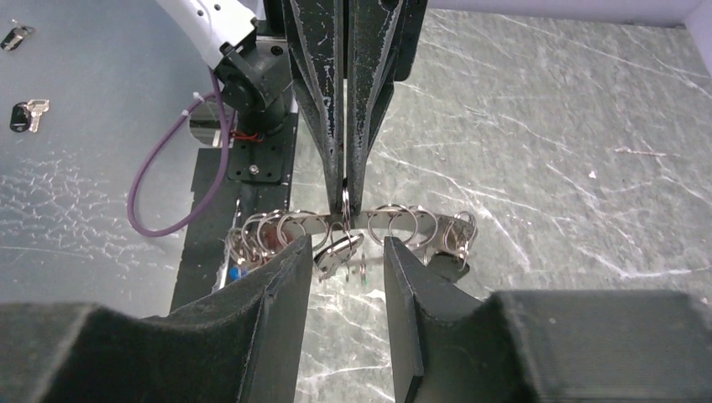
> How far is the point at [409, 28] from me, looking through this camera? (Unit: millimeters) Digits only.
164
> Need the closer of the point at [334, 302] and the point at [331, 168] to the camera.
point at [331, 168]
> I need to know: is the point at [562, 116] over 1000 mm from the camera? Reply YES or NO.
NO
> The point at [620, 240] and the point at [548, 99]: how much farther off is the second one? (Unit: millimeters) Digits only.
91
> How far is the point at [683, 226] from me, looking through this camera? (Unit: millimeters) Digits only.
507
